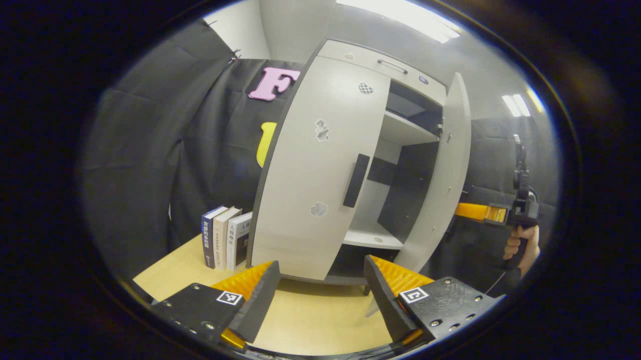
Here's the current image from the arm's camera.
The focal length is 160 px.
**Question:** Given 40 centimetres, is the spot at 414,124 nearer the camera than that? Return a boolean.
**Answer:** False

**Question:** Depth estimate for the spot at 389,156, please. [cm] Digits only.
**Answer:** 77

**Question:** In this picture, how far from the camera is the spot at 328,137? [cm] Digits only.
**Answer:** 45

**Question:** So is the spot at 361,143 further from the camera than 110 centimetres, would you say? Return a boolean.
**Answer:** False

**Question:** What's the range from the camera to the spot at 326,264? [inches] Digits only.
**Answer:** 20

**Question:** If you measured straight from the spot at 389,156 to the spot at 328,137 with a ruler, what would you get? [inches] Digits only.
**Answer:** 19

